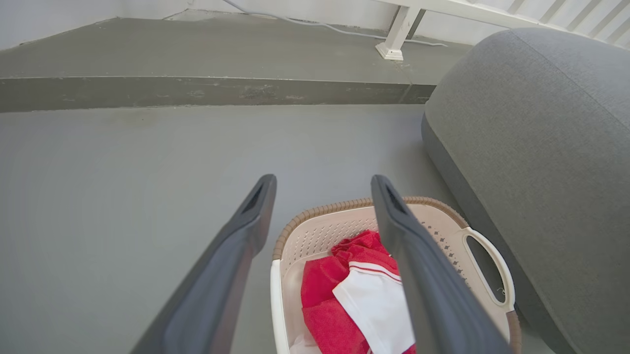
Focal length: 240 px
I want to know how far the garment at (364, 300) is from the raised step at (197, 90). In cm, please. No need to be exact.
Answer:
approximately 50 centimeters
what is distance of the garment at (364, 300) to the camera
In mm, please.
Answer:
approximately 310 millimeters
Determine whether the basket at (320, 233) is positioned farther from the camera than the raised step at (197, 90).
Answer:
no
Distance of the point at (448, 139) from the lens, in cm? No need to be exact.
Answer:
approximately 47 centimeters
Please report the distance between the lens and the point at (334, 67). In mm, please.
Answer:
approximately 622 millimeters
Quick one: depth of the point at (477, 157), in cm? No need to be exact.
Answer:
approximately 42 centimeters
